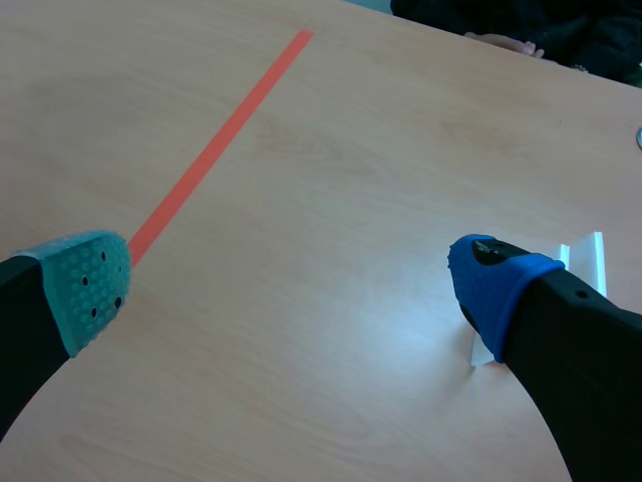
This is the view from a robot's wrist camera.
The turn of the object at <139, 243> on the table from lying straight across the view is 66 degrees.
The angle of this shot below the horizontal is 61 degrees.
